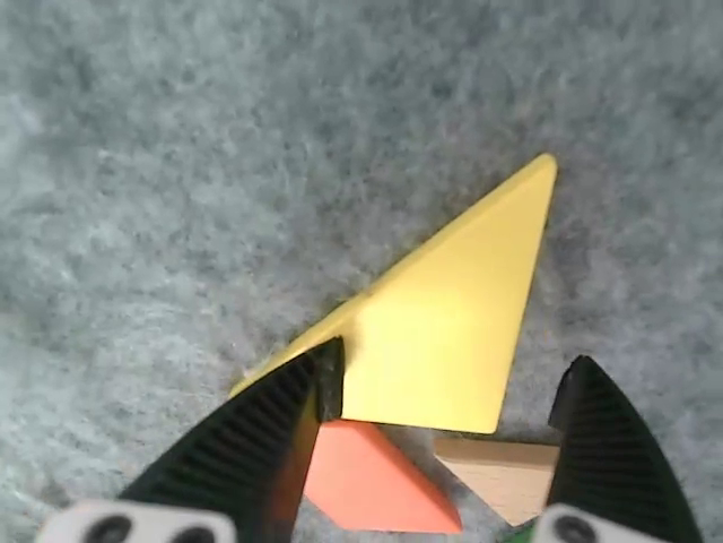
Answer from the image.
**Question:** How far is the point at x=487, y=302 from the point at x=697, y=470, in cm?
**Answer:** 8.3

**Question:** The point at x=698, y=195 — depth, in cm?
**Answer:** 10.3

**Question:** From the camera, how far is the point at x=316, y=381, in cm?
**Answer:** 10.8

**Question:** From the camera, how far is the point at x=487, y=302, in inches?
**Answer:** 4.3

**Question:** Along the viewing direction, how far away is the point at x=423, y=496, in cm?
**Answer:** 13.9

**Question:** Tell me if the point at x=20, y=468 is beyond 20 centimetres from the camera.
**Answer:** no

